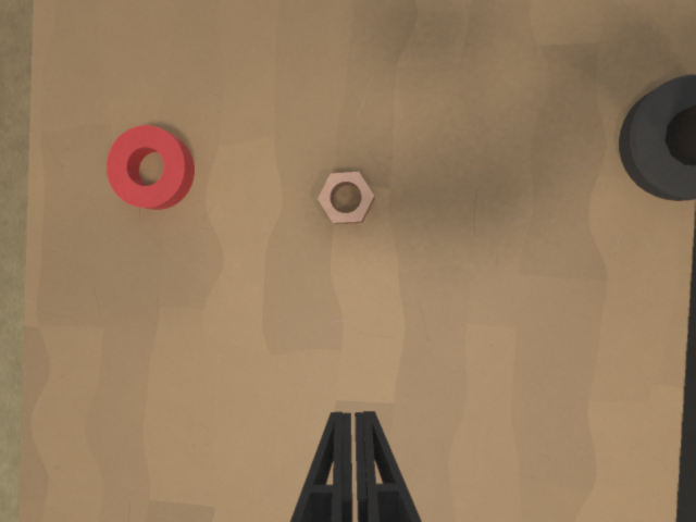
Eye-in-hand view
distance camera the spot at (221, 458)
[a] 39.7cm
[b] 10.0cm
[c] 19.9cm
a
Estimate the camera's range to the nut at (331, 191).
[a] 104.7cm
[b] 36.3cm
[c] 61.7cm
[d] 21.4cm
b
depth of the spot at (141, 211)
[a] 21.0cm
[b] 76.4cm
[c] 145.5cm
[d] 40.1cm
d
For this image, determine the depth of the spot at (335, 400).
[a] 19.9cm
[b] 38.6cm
b
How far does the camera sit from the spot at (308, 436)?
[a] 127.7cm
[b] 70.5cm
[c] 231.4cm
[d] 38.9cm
d
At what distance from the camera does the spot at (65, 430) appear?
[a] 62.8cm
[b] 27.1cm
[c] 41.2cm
c
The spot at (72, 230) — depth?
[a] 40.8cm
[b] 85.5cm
a
